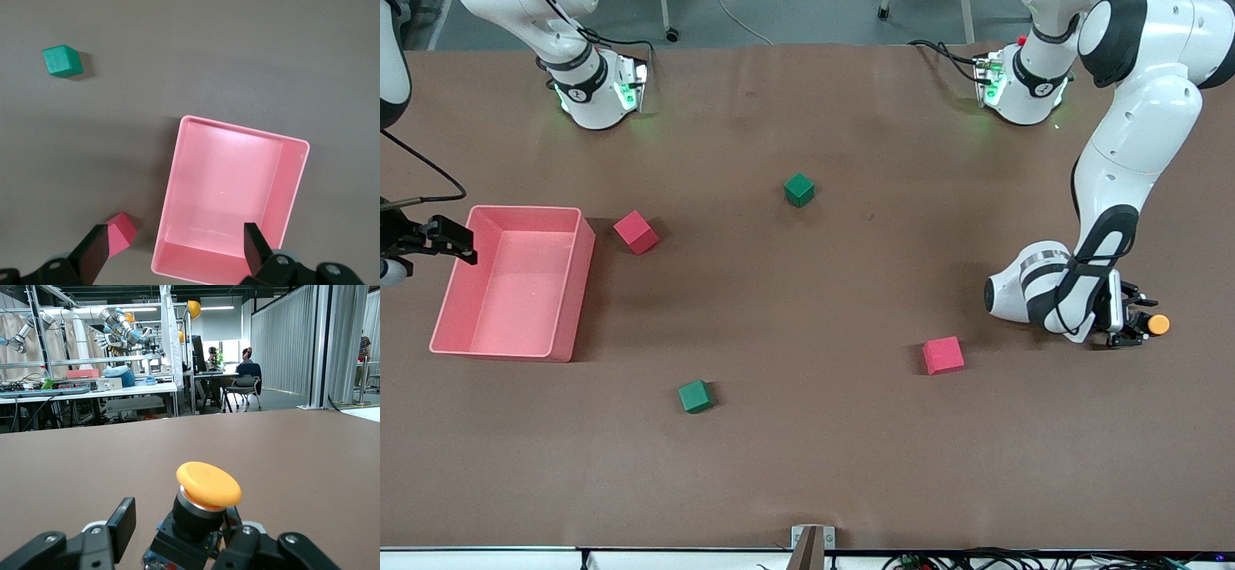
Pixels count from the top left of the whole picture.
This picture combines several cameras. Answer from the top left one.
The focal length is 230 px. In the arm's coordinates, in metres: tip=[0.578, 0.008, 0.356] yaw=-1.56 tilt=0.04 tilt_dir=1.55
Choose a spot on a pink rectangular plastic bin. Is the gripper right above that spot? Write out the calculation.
Pink rectangular plastic bin: pixel (285, 177)
Where the gripper would land: (191, 151)
Offset right in the picture ≈ 0.195 m
Offset up in the picture ≈ -0.048 m
Picture right, in the arm's axes = (cos(yaw), sin(yaw)) = (cos(-1.56), sin(-1.56)) = (0.011, -1.000)
Picture up, in the arm's axes = (-sin(yaw), cos(yaw)) = (1.000, 0.011)
Move = offset right × picture right + offset up × picture up = 0.195 × (0.011, -1.000) + (-0.048) × (1.000, 0.011) = (-0.046, -0.196) m
Target = tip + move = (0.578, 0.008) + (-0.046, -0.196) = (0.532, -0.188) m
Length of the move = √((-0.046)² + (-0.196)²) = 0.201 m
Lined up (within 0.02 m)? 0.201 ≥ 0.02, so no
